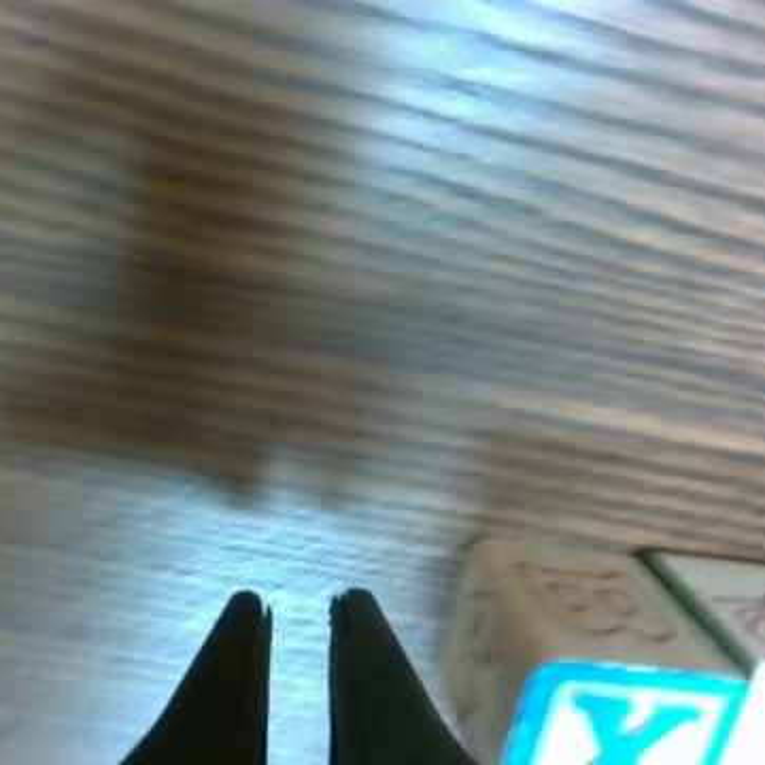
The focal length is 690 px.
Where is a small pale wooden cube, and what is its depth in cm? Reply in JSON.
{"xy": [557, 602], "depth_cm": 10.0}
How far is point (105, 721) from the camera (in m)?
0.125
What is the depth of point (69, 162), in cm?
9.5
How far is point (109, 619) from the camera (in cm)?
11.8
